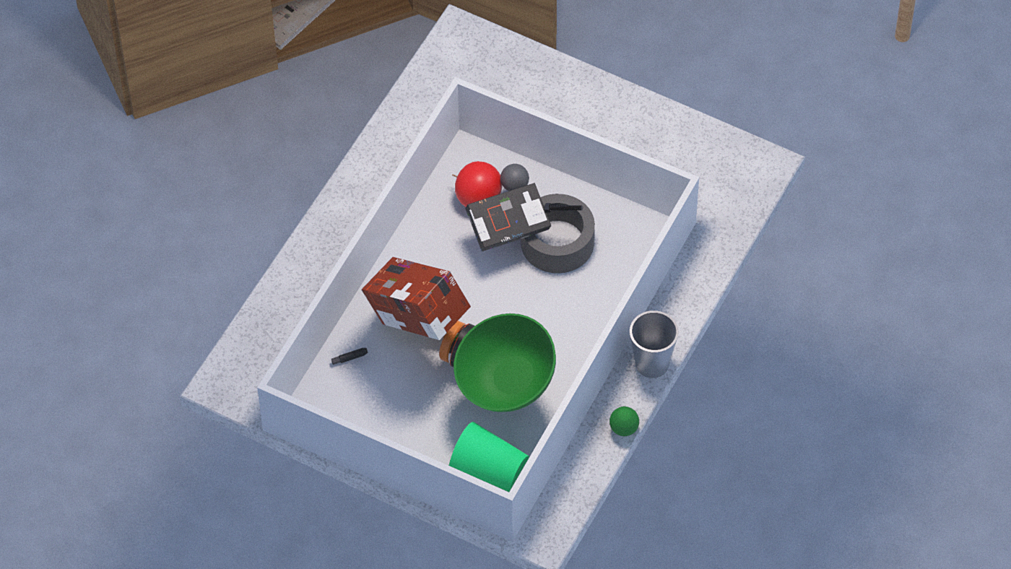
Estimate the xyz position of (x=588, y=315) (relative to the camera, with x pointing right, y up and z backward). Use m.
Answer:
(0.120, -0.045, -4.927)

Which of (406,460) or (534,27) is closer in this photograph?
(406,460)

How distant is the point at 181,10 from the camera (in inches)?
234.58

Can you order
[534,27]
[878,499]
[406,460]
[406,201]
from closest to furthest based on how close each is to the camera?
1. [406,460]
2. [406,201]
3. [878,499]
4. [534,27]

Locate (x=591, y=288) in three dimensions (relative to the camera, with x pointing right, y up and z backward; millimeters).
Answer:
(125, -6, -4951)

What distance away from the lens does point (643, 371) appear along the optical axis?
4860mm

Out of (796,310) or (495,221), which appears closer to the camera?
(495,221)

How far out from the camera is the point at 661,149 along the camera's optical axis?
5088 mm

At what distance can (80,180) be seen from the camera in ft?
19.983

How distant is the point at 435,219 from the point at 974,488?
4.043ft

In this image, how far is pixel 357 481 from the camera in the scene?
478.9 centimetres

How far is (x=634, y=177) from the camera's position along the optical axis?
196.05 inches

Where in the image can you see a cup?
(487, 457)

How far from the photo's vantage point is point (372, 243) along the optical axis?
493.1cm

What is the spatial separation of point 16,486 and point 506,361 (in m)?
1.284

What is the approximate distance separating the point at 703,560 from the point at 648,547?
0.311 feet

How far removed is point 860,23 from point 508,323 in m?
1.701

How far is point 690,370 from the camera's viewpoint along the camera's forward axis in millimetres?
5867
